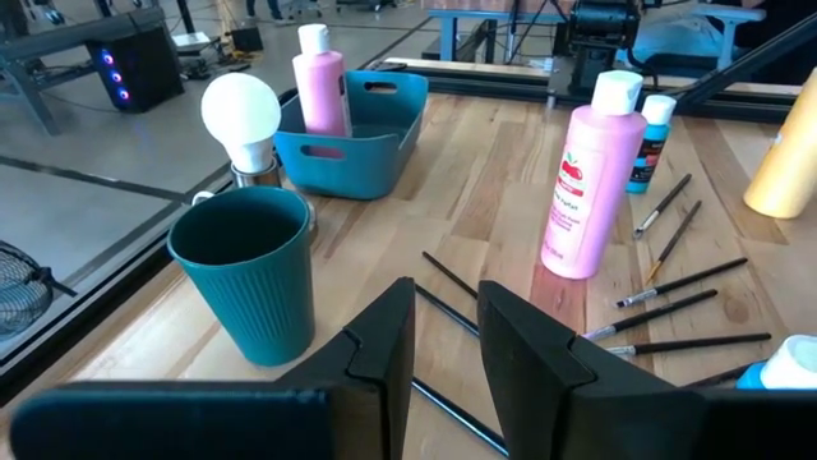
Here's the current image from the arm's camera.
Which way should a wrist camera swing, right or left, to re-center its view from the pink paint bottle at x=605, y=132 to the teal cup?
left

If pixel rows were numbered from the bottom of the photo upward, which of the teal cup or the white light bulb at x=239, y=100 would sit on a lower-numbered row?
the teal cup

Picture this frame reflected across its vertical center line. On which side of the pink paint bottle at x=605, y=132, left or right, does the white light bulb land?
right

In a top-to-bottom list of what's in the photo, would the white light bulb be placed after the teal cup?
no

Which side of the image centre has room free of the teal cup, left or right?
right

